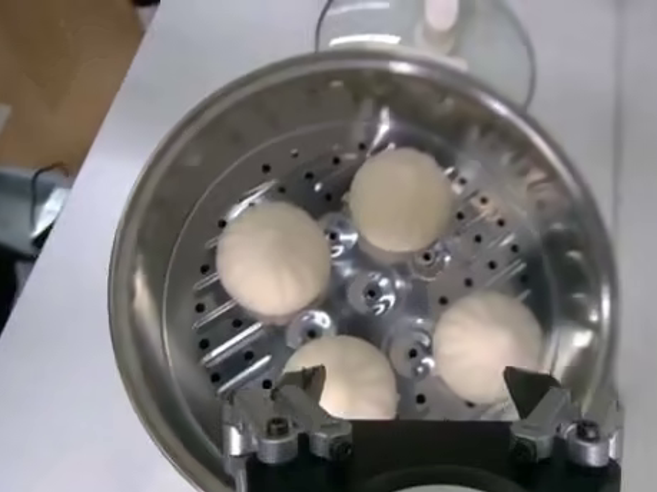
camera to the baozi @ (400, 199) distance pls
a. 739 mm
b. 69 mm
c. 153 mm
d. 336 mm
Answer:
d.
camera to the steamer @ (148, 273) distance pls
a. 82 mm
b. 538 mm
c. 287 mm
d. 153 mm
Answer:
c.
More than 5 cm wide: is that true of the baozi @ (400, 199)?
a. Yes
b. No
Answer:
a.
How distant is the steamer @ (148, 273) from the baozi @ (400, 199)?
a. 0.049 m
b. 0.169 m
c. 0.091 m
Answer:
b.
